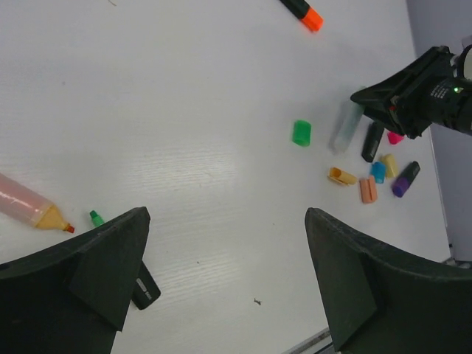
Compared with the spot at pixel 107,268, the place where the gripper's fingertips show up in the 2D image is higher.
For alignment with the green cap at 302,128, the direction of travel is right.
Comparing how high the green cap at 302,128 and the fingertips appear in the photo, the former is higher.
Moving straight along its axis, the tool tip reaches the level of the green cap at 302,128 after 9 inches.
